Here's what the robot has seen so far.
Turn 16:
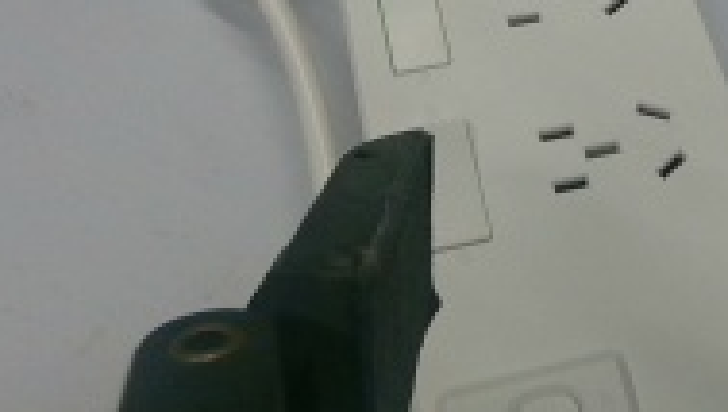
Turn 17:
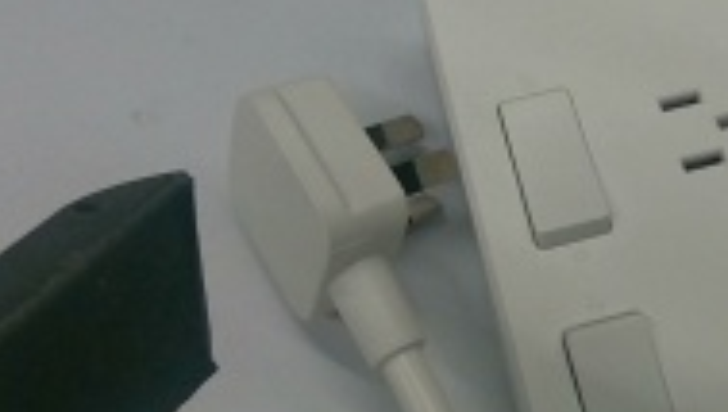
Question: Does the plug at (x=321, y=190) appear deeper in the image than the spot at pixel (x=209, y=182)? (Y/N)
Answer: N.

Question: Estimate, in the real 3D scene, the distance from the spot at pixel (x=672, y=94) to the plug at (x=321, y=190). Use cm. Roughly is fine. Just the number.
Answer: 7

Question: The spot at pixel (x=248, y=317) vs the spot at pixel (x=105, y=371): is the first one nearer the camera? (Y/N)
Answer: N.

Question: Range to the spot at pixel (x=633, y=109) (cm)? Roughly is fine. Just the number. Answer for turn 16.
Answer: 18

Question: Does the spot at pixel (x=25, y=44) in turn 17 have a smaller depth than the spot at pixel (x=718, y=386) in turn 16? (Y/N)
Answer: N.

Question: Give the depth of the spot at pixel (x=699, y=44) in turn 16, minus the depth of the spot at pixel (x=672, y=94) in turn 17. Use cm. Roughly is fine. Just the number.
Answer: 4

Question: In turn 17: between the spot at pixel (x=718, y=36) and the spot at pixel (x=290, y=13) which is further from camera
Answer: spot at pixel (x=290, y=13)

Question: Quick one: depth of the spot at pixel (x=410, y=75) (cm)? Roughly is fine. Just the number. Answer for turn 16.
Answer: 19

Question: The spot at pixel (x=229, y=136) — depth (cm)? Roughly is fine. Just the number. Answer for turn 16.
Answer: 22

